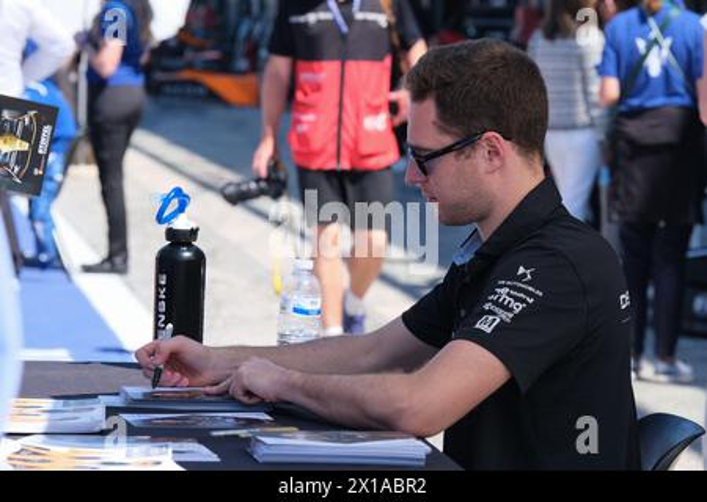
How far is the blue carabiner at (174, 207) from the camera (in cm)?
356.6
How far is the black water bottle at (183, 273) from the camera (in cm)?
353.5
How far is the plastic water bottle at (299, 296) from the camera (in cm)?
452.7
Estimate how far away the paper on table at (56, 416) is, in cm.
285.0
